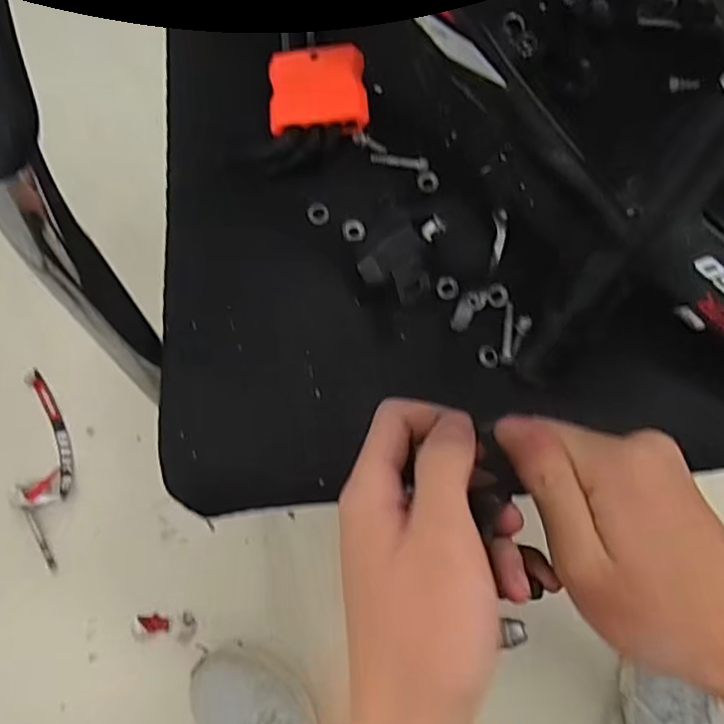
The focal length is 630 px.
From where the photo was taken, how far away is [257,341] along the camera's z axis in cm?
33.3

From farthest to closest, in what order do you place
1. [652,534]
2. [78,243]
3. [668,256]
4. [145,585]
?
[145,585] → [668,256] → [78,243] → [652,534]

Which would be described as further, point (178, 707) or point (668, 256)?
point (178, 707)

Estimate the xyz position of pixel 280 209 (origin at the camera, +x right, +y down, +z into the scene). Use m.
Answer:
(-0.045, -0.085, 0.353)

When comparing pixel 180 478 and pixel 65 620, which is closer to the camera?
pixel 180 478

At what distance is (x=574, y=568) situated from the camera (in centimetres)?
23.4

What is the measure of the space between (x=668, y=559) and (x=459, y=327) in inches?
5.98

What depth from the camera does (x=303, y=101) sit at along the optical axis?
13.83 inches

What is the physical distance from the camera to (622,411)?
35.6cm

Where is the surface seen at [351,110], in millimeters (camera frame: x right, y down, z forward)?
(-6, -139, 350)

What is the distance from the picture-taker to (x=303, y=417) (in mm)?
331

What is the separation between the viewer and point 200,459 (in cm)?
34.1

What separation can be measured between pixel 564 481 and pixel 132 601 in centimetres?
65.4

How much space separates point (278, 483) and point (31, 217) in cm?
17.4

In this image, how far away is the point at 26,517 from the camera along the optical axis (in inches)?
29.80

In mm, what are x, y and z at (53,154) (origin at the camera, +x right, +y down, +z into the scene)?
(-331, -223, 680)

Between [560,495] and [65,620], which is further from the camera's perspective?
[65,620]

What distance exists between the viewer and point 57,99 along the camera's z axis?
2.183 feet

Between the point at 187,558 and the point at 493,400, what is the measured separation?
1.759 feet

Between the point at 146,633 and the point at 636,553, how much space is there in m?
0.661

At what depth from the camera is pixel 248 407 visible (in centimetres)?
33.7

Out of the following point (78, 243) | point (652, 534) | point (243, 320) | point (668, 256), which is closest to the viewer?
point (652, 534)

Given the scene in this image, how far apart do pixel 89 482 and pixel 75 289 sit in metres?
0.565
